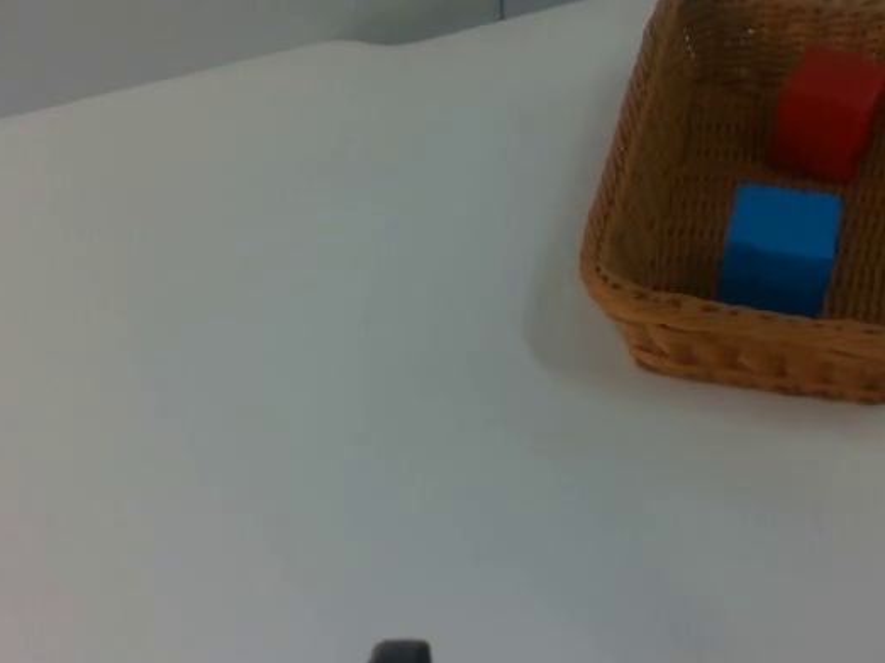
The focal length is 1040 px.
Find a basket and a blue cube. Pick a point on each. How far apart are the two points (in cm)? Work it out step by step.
Basket: at (758, 346), depth ≈ 47.1 cm
Blue cube: at (779, 248), depth ≈ 48.4 cm
Offset in the image plane ≈ 4.8 cm
Depth offset = 48.4 - 47.1 = 1.3 cm
Total distance = √(offset in the image plane² + depth offset²) = √(4.8² + 1.3²) = 5.0 cm
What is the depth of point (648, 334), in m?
0.485
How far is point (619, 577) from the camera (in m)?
0.449
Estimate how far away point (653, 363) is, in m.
0.512
